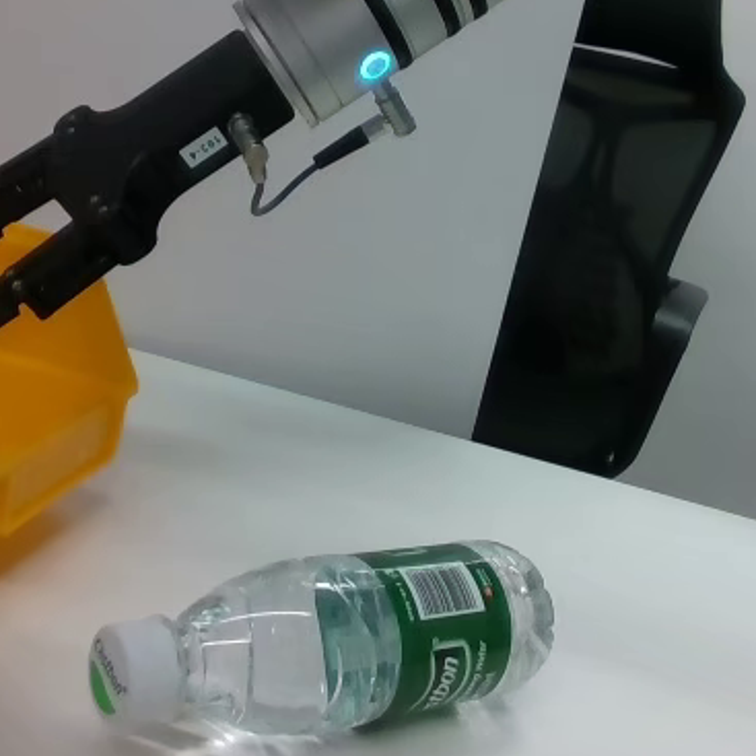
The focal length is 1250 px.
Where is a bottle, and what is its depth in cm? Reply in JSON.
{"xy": [322, 643], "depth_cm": 41.5}
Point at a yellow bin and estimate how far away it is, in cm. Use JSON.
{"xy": [3, 464], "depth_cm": 46.2}
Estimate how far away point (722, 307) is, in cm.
235.8
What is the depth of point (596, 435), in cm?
199.5
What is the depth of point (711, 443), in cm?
243.1
